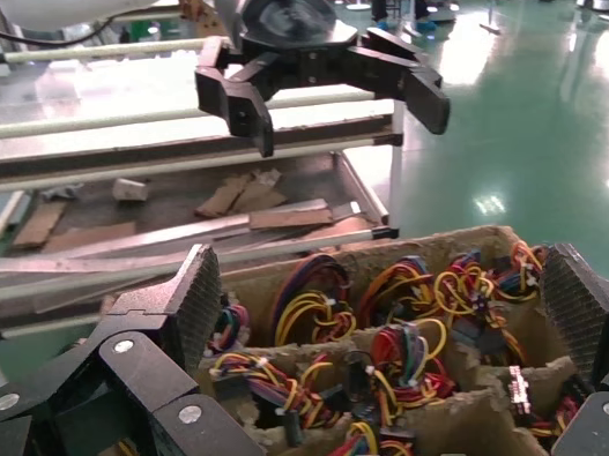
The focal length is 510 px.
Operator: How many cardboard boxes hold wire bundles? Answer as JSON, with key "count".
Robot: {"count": 1}
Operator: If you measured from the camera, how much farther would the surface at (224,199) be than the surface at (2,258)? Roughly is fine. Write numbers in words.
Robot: Twenty-two centimetres.
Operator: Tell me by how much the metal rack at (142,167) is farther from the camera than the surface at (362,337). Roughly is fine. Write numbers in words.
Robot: Sixty-eight centimetres.
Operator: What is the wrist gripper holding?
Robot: Nothing
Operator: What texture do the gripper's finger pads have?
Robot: The black finger pads have a fine, bumpy grid texture.
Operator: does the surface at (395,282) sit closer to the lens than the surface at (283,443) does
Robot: No.
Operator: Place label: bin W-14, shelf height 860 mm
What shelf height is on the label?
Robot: 860 mm
